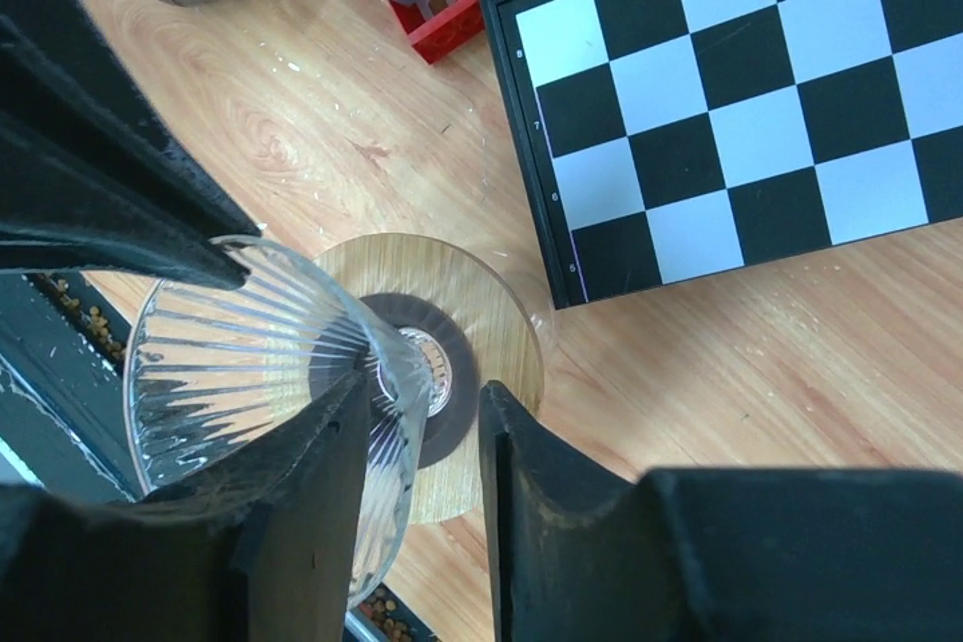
- sideways move needed to align with the checkerboard at pixel (753, 135) (cm)? Answer in a sentence.
- Relative to the jaws, the side-to-side position of the checkerboard at pixel (753, 135) is 14cm right.
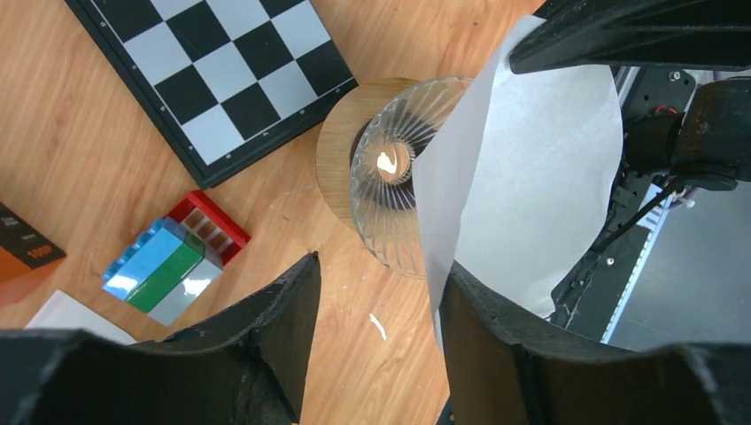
- sideways move needed to align with the orange box at pixel (22, 248) (cm)? Answer in a sentence.
- Relative to the jaws, the side-to-side position of the orange box at pixel (22, 248) is 28cm left.
